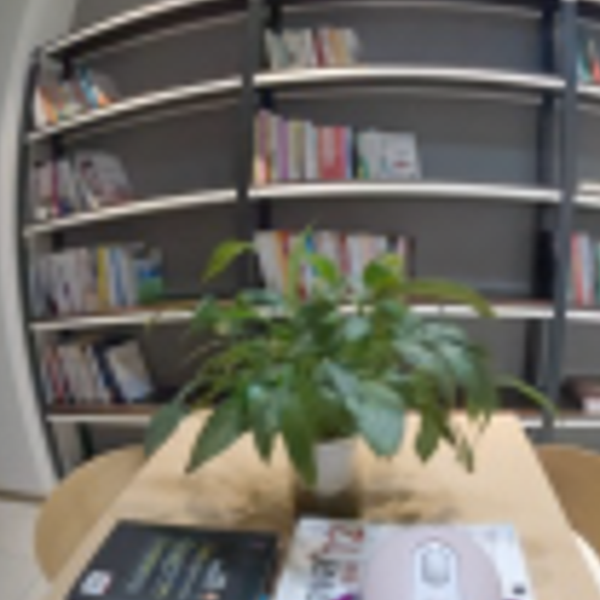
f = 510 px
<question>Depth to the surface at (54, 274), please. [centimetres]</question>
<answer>Approx. 210.6 cm</answer>
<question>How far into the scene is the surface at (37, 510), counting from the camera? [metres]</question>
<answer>Approx. 2.141 m</answer>
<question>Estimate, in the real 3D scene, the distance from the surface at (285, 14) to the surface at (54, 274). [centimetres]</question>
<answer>Approx. 147.9 cm</answer>
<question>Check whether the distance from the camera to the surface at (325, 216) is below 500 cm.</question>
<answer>Yep</answer>
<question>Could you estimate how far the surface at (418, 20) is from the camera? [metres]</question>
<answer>Approx. 1.860 m</answer>
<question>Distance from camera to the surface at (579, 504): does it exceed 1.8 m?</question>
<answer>Nope</answer>
